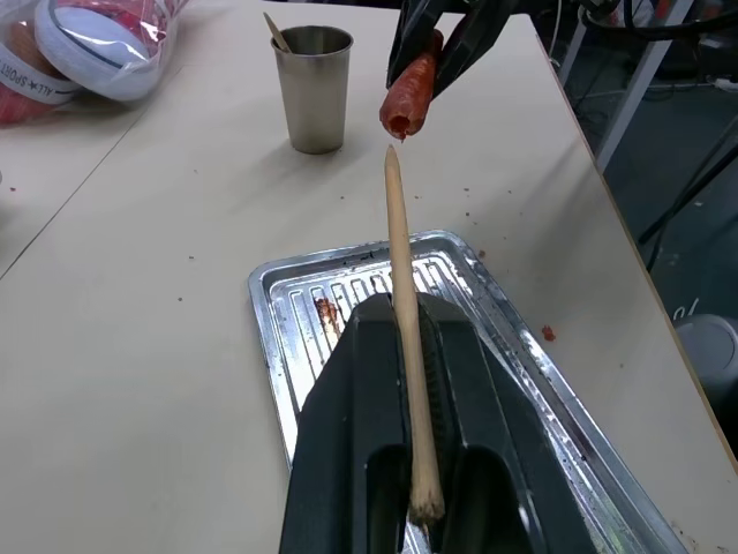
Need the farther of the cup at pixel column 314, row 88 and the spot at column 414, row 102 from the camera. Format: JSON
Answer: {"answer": "cup at pixel column 314, row 88"}
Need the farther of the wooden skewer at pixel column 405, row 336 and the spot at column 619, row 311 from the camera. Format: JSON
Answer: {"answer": "spot at column 619, row 311"}
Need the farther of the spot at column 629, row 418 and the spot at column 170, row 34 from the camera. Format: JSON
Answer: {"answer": "spot at column 170, row 34"}
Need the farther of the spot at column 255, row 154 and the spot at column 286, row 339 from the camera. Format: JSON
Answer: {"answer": "spot at column 255, row 154"}
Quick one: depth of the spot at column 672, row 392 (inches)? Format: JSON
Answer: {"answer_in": 9.3}
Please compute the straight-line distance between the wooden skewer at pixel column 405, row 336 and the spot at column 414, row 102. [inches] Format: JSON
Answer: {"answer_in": 4.0}
